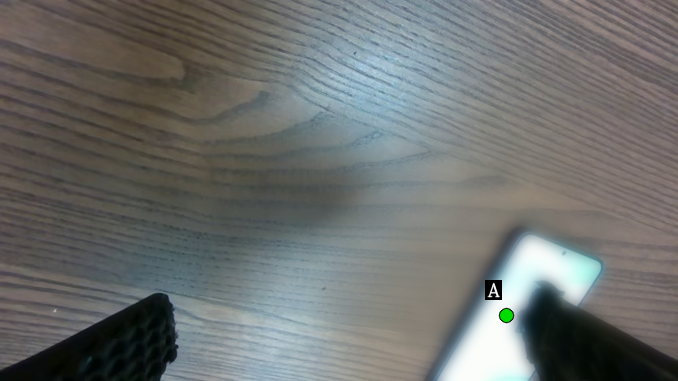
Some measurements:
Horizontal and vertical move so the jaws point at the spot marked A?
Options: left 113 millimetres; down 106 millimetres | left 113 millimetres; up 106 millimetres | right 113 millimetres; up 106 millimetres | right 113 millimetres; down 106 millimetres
right 113 millimetres; down 106 millimetres
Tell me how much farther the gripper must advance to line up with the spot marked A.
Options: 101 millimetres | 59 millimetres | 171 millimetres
101 millimetres
